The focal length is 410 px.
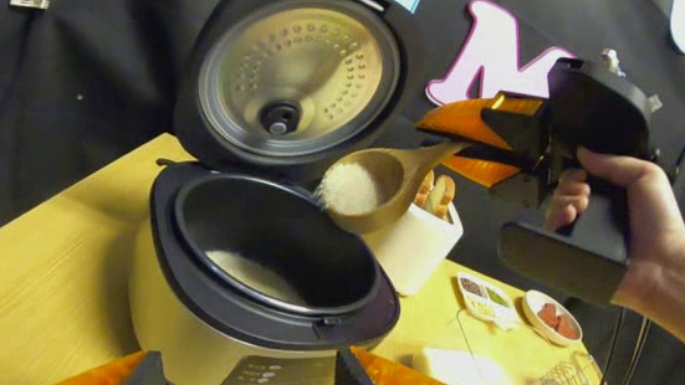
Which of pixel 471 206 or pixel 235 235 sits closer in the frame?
pixel 235 235

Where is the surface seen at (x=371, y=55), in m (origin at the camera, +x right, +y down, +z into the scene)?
(0.033, -0.153, 0.374)

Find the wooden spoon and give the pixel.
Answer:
(366,184)

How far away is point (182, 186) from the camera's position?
350mm

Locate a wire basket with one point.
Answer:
[581,368]

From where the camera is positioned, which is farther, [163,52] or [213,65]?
[163,52]

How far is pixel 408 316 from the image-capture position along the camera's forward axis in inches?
24.60

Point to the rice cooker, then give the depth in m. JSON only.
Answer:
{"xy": [245, 343], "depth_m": 0.247}

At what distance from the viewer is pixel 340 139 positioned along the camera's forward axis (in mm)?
456

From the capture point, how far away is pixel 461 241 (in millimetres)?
981

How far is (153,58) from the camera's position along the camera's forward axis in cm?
73.4

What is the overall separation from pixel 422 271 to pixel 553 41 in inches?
26.40

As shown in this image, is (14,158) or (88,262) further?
(14,158)

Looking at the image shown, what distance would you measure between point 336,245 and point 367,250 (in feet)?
0.132

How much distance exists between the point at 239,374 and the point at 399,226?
0.410 meters

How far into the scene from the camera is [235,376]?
0.862ft

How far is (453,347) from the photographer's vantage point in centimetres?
56.3

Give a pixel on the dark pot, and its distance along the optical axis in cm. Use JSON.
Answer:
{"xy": [265, 250], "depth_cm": 46.5}

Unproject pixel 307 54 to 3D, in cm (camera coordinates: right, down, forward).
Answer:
(-2.9, -15.2, 36.3)

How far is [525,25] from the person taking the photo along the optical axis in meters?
0.771

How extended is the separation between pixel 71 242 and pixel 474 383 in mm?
575
